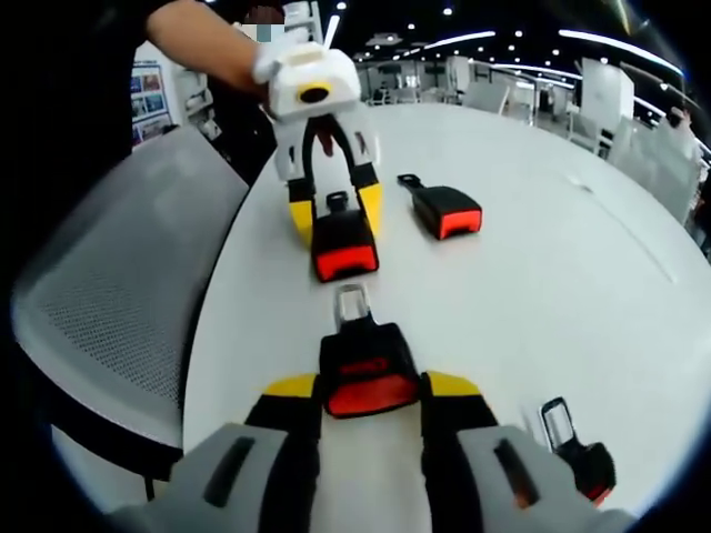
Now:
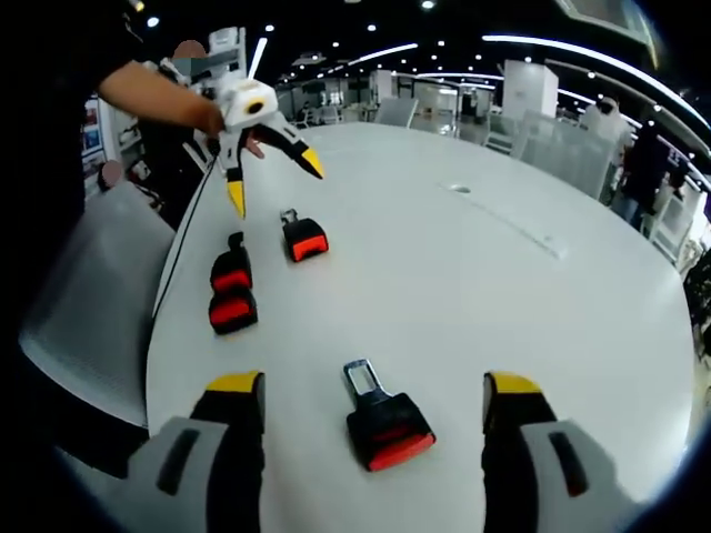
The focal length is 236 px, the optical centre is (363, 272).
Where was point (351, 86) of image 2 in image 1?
[428, 70]
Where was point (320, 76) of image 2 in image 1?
[396, 58]
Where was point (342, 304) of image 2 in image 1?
[515, 311]
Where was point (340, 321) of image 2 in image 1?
[517, 336]
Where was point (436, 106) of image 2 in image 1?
[513, 98]
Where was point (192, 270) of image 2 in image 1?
[274, 234]
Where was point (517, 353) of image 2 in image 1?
[654, 387]
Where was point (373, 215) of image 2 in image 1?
[514, 199]
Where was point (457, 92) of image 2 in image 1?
[534, 87]
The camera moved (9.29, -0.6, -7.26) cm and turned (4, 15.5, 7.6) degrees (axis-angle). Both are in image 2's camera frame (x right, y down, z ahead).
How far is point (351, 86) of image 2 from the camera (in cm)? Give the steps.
Match in image 1: (428, 70)
Lens distortion: too large to triangulate
Depth: about 491.1 cm
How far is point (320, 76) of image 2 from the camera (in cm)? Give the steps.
Match in image 1: (396, 58)
Lens distortion: too large to triangulate
Depth: about 464.8 cm
